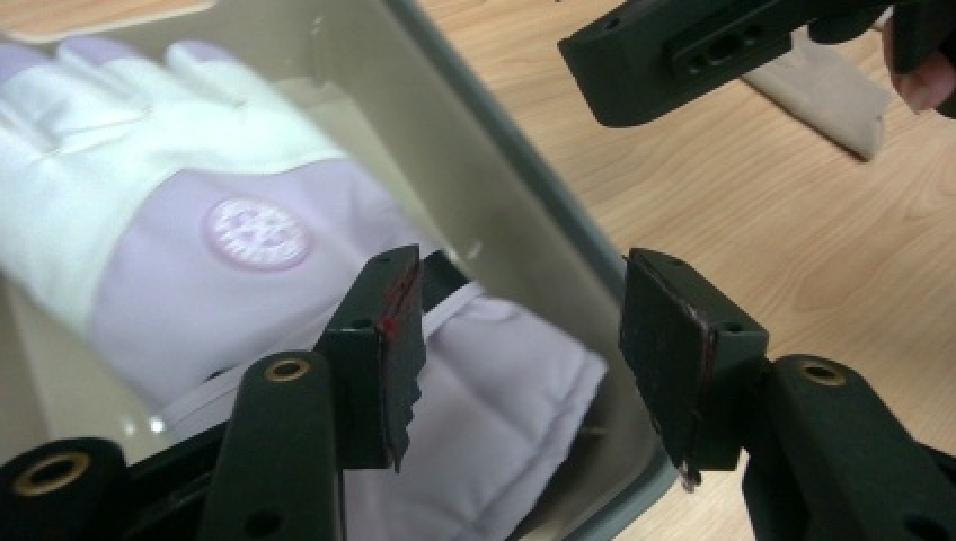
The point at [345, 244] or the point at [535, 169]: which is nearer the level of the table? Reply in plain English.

The point at [345, 244] is lower.

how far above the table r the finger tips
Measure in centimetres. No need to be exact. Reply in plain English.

The tips are 11 centimeters up.

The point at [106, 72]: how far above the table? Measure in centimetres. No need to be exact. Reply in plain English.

It's 7 centimeters up.

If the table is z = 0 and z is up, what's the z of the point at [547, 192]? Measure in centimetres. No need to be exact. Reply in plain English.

It's 8 centimeters up.

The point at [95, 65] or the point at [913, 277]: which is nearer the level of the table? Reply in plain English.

The point at [913, 277] is lower.

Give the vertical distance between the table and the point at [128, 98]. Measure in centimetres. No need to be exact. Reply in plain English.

Its height is 7 centimeters.

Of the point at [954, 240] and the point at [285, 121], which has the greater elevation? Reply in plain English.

It's the point at [285, 121].

